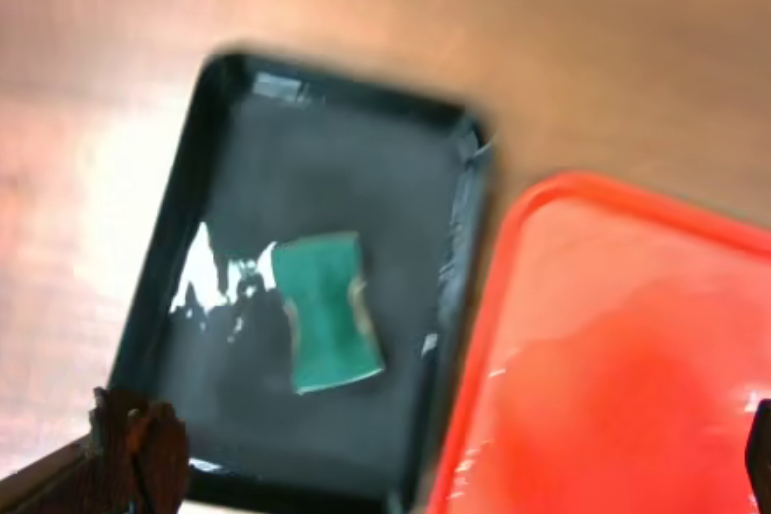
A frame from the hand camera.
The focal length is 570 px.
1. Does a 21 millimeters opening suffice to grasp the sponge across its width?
No.
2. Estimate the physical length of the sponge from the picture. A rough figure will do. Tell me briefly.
Around 96 millimeters long.
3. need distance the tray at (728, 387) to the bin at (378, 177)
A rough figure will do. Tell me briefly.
Somewhere around 289 millimeters.
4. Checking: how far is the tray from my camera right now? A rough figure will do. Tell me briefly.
I'd say 405 millimeters.
